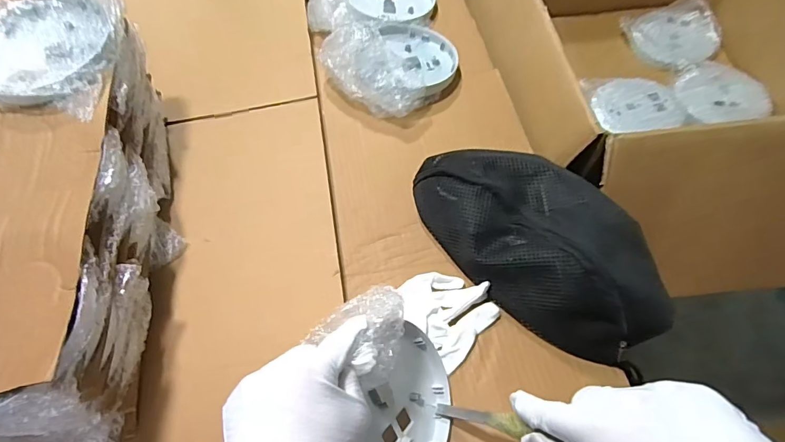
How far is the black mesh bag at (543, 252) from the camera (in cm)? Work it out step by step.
Endpoints: (433, 156), (659, 336)
Real size ≈ 29.5 cm
Size in pixels = √((659 - 433)² + (336 - 156)²) = 289 px
Focal length ≈ 420 px
Distance from the camera = focal length · real size / size in pixels = 420 · 29.5 / 289 = 42.9 cm
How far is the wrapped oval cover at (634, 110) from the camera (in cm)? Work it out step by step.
Endpoints: (590, 109), (677, 100)
Real size ≈ 14.5 cm
Size in pixels = √((677 - 590)² + (109 - 100)²) = 87 px
Distance from the camera = focal length · real size / size in pixels = 420 · 14.5 / 87 = 70.0 cm
